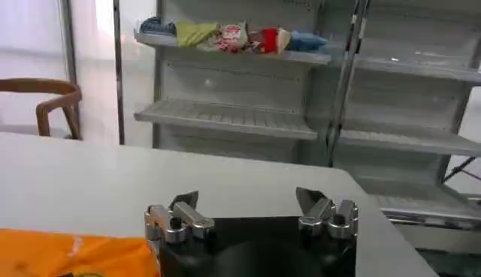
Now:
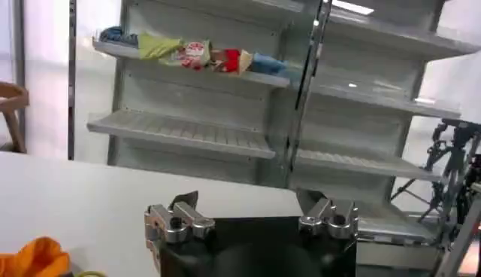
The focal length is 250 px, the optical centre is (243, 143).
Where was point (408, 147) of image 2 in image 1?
[466, 122]
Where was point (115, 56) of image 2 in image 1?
[154, 47]
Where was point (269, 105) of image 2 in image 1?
[308, 85]
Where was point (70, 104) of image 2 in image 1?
[118, 97]
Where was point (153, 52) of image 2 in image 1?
[191, 38]
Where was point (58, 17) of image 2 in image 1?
[101, 14]
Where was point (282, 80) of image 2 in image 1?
[323, 58]
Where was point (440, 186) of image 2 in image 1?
out of view
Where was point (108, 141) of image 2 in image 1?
[152, 128]
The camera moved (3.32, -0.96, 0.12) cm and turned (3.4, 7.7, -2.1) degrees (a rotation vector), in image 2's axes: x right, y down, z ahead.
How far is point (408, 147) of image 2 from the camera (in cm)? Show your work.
In image 1: (466, 122)
Lens distortion: small
Corrected for the turn = (466, 122) rotated by (-3.4, -7.7, 2.1) degrees = (412, 145)
Disparity in x = 412 - 408 = 4 px, too small to triangulate
Depth: about 171.7 cm
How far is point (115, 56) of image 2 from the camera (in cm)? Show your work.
In image 1: (154, 47)
Lens distortion: small
Corrected for the turn = (154, 47) rotated by (-3.4, -7.7, 2.1) degrees = (120, 55)
Disparity in x = 120 - 115 = 5 px, too small to triangulate
Depth: about 135.2 cm
